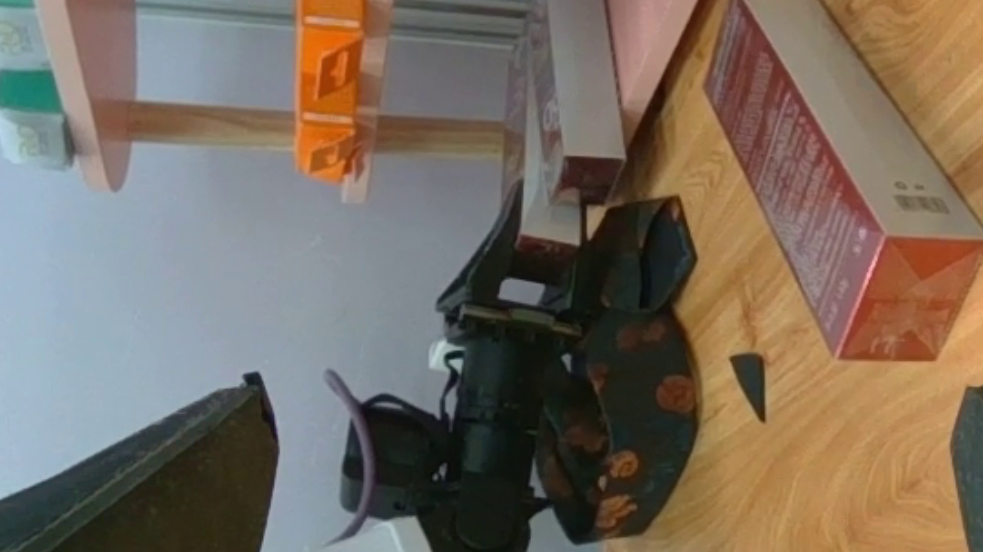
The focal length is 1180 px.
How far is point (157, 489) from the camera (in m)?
0.115
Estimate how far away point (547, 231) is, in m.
0.753
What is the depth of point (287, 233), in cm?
94.9
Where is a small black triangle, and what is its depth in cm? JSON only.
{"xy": [744, 360], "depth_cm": 60.3}
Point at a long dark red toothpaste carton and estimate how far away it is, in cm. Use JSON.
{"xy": [882, 236], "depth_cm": 38.4}
